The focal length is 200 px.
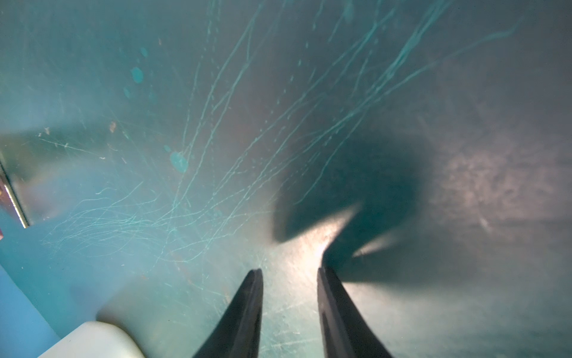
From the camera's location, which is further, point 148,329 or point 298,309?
point 148,329

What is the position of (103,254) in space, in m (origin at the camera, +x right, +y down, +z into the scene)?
(-0.189, 0.080, 0.207)

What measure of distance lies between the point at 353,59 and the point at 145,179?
139 millimetres

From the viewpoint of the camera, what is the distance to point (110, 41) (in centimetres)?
10.6

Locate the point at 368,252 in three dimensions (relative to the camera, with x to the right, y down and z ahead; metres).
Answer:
(0.036, 0.032, 0.085)

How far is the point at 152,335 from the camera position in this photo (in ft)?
0.745

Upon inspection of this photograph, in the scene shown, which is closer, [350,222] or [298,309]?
[350,222]

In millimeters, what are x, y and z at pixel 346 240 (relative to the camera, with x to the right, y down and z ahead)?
(27, 28, 88)

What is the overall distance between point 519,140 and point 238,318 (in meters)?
0.096

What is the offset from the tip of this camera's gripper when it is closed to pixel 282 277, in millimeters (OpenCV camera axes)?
(-2, 5, 17)

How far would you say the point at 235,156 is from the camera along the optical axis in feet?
0.319

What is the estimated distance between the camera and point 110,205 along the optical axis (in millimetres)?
165

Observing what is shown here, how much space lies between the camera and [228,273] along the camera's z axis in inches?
5.15

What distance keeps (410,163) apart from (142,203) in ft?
0.548

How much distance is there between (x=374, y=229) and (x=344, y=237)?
0.013 m

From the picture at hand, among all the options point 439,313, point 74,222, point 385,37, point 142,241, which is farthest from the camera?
point 74,222

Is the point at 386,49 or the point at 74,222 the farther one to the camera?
the point at 74,222

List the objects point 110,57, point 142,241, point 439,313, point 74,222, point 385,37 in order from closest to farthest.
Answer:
point 385,37
point 439,313
point 110,57
point 142,241
point 74,222

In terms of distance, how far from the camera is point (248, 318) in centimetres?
6.8

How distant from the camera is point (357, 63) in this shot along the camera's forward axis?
6.5 cm

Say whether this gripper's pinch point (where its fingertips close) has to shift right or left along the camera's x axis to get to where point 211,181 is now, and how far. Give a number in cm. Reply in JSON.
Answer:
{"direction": "left", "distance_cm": 4.1}

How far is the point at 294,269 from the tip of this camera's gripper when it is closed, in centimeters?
1.2

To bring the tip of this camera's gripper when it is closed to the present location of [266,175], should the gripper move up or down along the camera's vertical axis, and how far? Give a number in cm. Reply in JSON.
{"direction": "up", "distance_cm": 4.9}

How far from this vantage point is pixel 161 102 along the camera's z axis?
10.6 centimetres

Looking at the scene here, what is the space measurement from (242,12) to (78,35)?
112 mm

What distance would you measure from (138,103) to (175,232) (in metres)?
0.081

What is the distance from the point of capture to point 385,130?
0.068 metres
